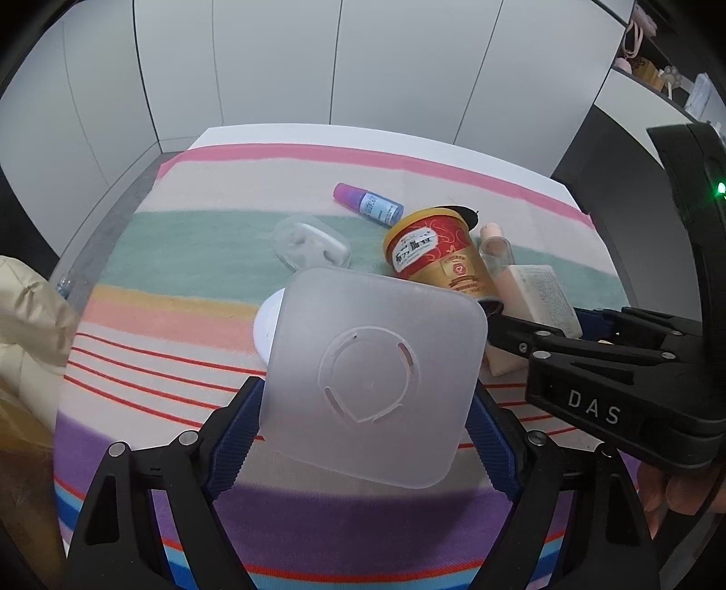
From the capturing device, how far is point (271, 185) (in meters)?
0.222

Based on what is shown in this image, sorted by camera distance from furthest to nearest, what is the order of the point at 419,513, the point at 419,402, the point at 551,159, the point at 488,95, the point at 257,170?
the point at 551,159, the point at 488,95, the point at 257,170, the point at 419,513, the point at 419,402

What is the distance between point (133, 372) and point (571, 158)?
2.041 meters

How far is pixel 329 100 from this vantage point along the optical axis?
78.9cm

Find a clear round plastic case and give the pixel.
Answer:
(311, 248)

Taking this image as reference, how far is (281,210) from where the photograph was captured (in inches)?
8.18

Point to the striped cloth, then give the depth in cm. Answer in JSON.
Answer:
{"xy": [182, 236], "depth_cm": 18.5}

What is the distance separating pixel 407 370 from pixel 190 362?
0.419 feet

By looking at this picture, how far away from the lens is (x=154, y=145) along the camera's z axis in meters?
0.915

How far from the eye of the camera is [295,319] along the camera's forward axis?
0.338ft

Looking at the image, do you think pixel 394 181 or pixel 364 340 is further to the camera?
pixel 394 181

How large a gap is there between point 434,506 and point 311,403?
0.096 metres

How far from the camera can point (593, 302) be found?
8.26 inches

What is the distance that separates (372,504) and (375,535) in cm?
1.9

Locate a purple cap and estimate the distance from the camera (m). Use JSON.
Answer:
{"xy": [349, 195], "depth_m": 0.208}

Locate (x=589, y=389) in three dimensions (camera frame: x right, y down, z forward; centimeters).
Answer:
(6.9, 2.5, 6.0)

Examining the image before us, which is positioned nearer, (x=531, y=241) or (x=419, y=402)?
(x=419, y=402)

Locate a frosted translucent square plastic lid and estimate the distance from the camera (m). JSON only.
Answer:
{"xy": [375, 377], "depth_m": 0.096}

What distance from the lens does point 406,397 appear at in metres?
0.094

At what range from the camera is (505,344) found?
0.129m

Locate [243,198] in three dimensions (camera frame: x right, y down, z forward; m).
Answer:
(-0.101, -0.094, 0.211)
